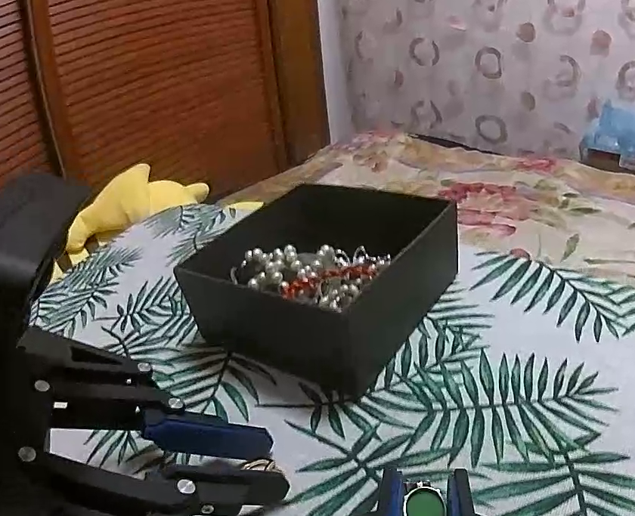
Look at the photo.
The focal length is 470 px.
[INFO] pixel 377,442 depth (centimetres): 20
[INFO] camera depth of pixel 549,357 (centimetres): 23
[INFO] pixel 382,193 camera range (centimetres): 31
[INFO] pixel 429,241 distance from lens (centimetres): 26
